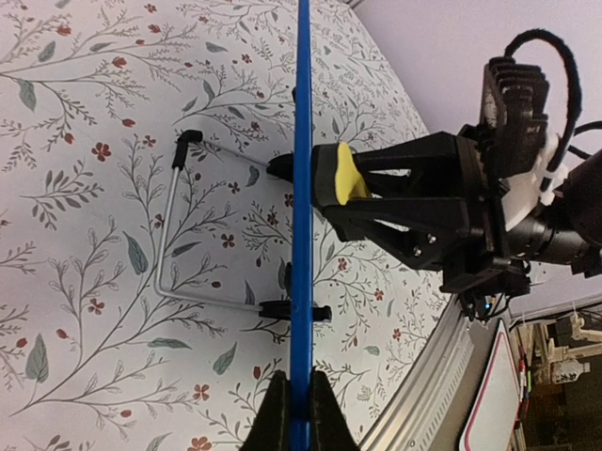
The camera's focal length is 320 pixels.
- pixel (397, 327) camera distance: 40.0 cm
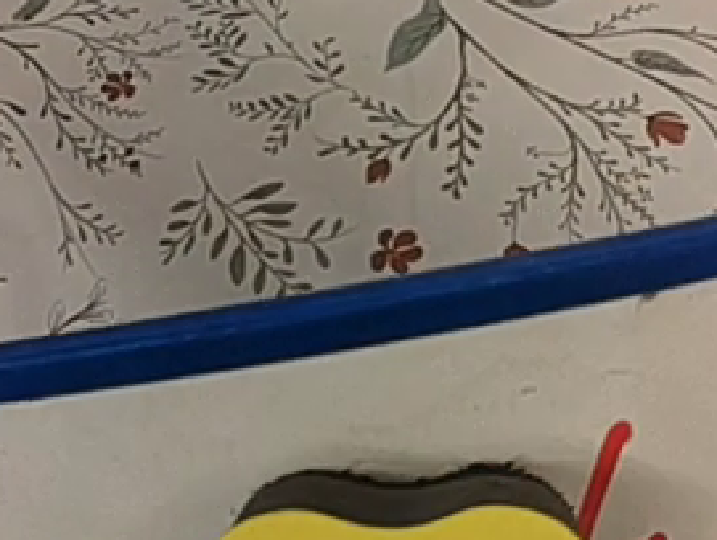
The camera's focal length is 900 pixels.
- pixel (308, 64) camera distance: 32.5 cm
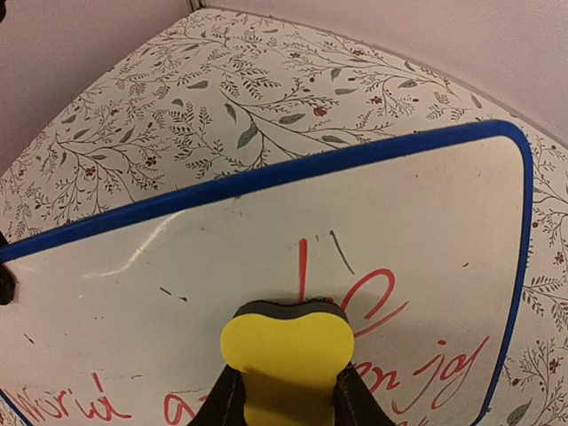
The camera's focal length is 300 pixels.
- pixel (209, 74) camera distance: 38.9 cm
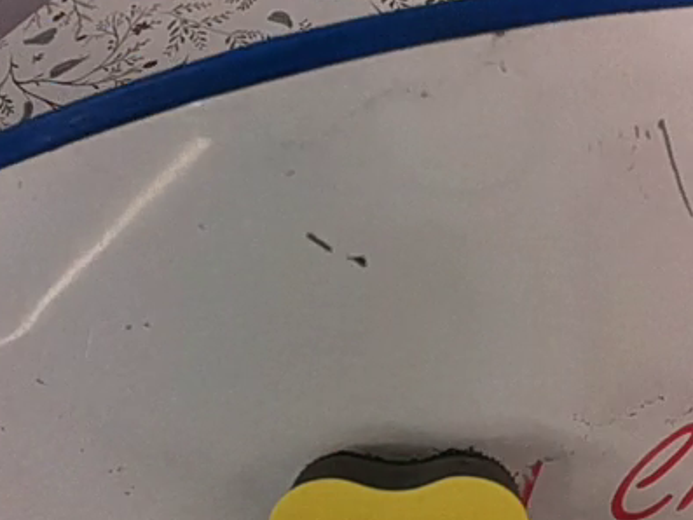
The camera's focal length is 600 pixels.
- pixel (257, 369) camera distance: 9.5 cm
